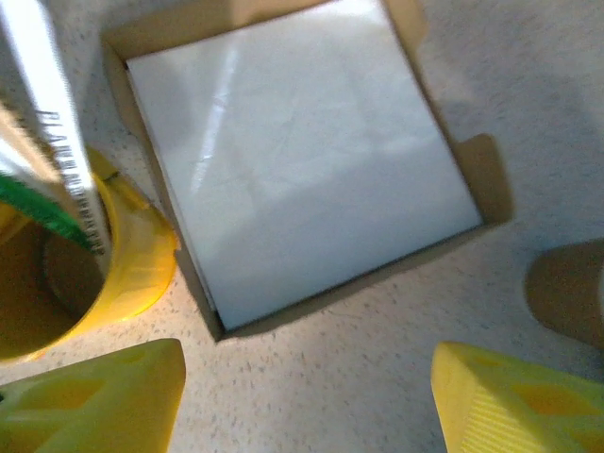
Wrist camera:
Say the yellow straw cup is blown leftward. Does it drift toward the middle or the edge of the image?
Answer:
The edge
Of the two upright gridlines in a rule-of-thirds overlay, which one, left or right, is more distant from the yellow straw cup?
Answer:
Right
